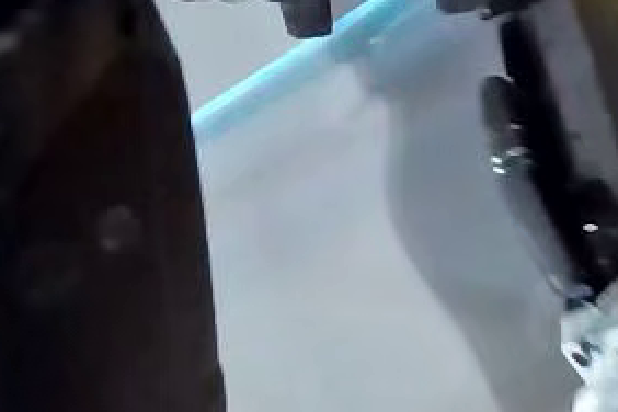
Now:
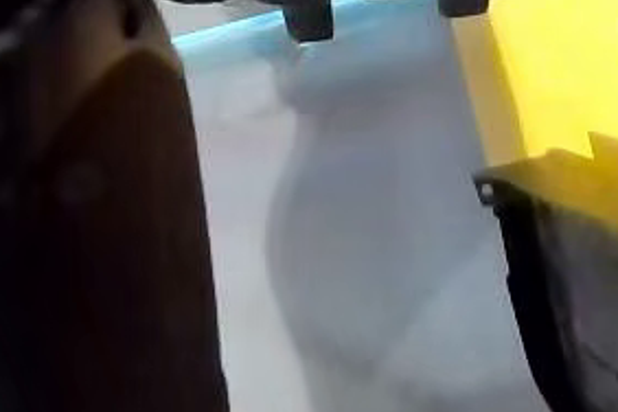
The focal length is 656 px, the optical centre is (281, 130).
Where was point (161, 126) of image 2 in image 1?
on the gripper
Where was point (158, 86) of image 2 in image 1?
on the gripper
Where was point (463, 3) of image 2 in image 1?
on the gripper
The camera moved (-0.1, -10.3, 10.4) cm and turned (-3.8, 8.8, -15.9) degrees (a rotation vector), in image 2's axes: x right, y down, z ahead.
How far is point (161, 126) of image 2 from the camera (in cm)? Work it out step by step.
Match in image 1: it moves with the camera, so can't triangulate
Depth ≈ 6.3 cm
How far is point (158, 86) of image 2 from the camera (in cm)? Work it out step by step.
Match in image 1: it moves with the camera, so can't triangulate
Depth ≈ 6.4 cm
